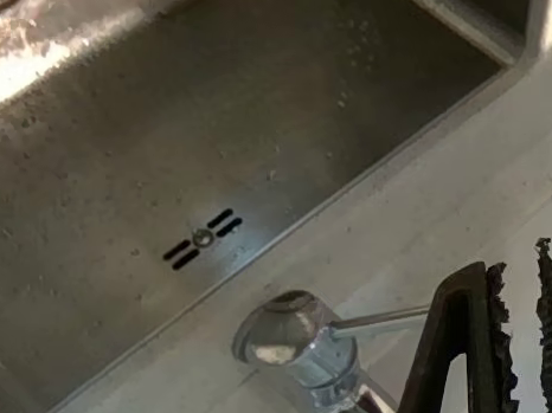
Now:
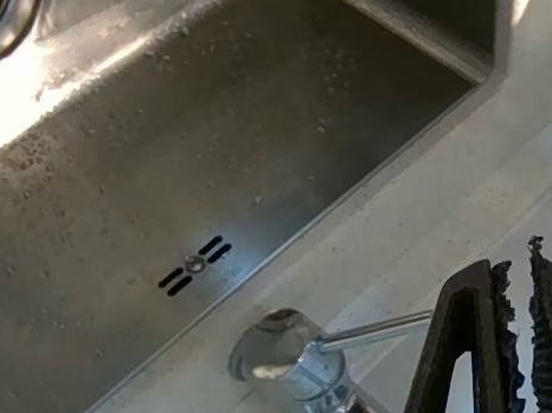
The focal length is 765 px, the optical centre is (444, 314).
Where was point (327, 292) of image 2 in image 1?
[339, 275]
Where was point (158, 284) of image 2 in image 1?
[162, 257]
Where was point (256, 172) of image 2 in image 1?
[271, 144]
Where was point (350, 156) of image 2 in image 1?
[370, 133]
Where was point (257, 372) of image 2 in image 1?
[263, 355]
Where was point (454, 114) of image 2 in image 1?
[481, 95]
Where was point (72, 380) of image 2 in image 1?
[68, 353]
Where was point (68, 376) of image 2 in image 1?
[63, 349]
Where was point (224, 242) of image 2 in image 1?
[234, 215]
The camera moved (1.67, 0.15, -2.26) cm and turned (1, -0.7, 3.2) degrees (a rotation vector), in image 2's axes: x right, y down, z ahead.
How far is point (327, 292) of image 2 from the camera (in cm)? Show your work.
Same point in image 1: (339, 275)
Lens distortion: small
Corrected for the turn = (339, 275) rotated by (-1, 0.7, -3.2) degrees = (347, 294)
Shift in x = 347 - 327 = 20 px
Pixels from centre = 347 - 444 = -97 px
Depth = (focal length · move right - pixels from centre · move ahead) / shift = (765 · 1.67 - (-97) · (-2.26)) / 20 = (1277.55 - 219.22) / 20 = 1058.33 / 20 = 52.9 cm
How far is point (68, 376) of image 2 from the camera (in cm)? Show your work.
Same point in image 1: (63, 349)
Lens distortion: small
Corrected for the turn = (63, 349) rotated by (-1, 0.7, -3.2) degrees = (77, 383)
Shift in x = 77 - 68 = 9 px, too small to triangulate
Depth ≈ 44.5 cm
